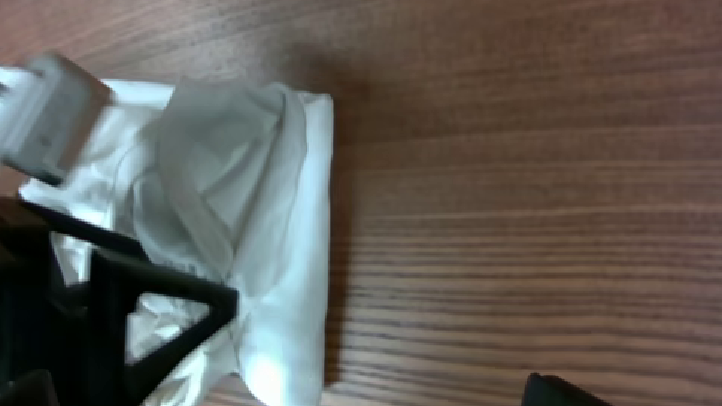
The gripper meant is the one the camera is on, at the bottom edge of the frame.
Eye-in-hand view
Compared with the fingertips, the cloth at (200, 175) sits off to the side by 4.8 centimeters to the left.
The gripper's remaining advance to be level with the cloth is 14.8 centimeters.
